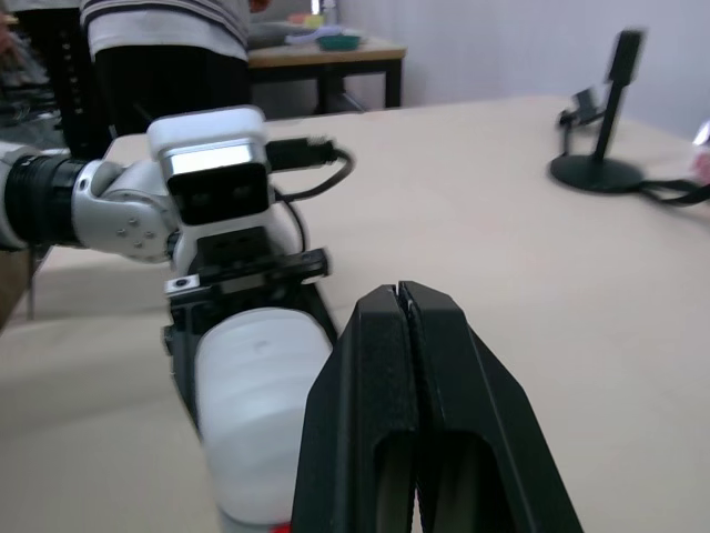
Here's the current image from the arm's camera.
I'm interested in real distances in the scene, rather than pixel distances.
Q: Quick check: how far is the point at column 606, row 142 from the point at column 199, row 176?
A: 0.463 meters
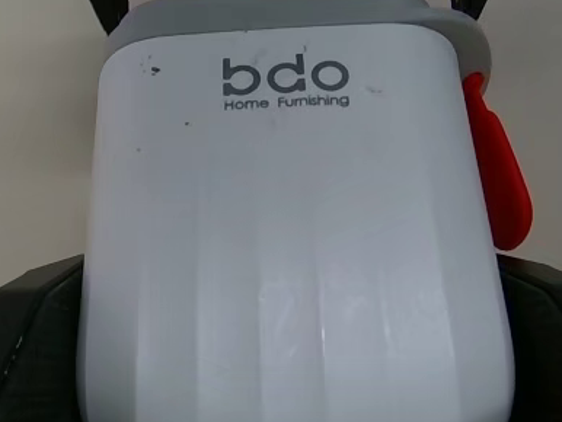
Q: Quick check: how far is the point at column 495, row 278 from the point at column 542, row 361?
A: 0.012 meters
